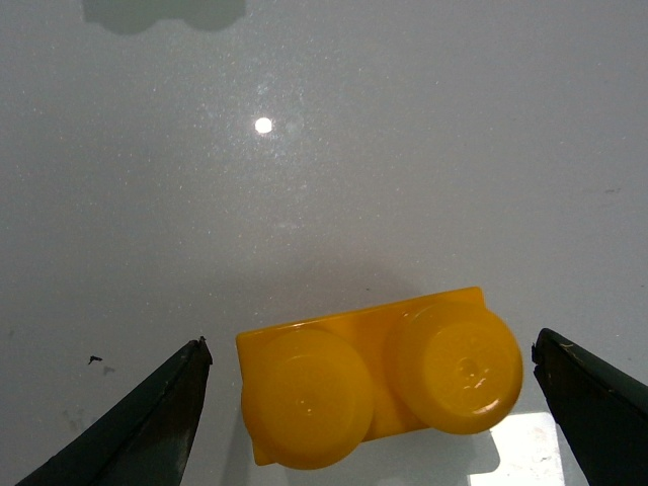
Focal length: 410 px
<question>Actual length of the yellow block, please. A rough figure will do.</question>
<answer>About 6 centimeters.</answer>
<question>Not the length, the width: how wide is the yellow block? A rough figure will do.</question>
<answer>About 3 centimeters.</answer>
